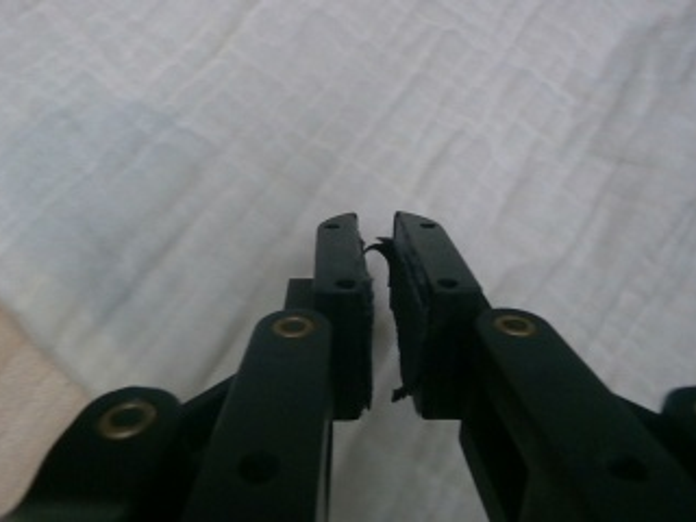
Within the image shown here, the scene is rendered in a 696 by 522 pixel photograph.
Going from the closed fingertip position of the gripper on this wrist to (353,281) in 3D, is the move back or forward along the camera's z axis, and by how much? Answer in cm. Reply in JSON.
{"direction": "back", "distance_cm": 3.0}

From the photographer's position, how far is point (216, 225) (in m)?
0.12

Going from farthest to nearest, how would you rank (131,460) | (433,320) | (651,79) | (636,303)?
(651,79) > (636,303) > (433,320) > (131,460)

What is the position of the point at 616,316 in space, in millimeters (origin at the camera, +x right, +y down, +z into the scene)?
(70, 15, 123)

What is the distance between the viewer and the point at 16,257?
0.370 feet

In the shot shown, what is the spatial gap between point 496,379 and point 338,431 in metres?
0.06

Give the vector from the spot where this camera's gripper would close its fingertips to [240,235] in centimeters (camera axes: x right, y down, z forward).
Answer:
(-3.6, -0.8, 0.9)

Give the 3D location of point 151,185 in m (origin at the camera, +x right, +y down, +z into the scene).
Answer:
(-0.051, -0.020, 0.122)

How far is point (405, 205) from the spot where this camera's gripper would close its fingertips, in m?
0.02

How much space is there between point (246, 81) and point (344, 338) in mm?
90

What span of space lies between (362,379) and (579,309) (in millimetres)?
72

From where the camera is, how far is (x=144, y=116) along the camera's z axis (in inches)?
5.04

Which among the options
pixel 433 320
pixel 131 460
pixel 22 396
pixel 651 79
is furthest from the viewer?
pixel 651 79

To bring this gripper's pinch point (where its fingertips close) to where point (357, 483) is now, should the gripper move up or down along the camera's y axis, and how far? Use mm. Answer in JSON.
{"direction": "down", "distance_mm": 48}

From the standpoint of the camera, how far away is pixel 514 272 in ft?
0.41

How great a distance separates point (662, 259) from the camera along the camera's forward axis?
13.0cm

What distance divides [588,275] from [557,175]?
30mm

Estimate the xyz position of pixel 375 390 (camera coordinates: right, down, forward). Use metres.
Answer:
(0.006, 0.031, 0.111)

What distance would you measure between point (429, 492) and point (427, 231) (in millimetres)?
59

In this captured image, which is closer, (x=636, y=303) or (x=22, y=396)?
(x=22, y=396)

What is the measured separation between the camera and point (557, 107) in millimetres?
143

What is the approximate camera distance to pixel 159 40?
0.14 metres

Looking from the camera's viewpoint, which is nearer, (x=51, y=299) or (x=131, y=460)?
(x=131, y=460)

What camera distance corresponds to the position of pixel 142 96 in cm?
13.0

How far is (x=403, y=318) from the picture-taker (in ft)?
0.30

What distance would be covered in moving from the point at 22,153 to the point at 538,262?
0.455 ft

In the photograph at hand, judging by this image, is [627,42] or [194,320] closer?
[194,320]
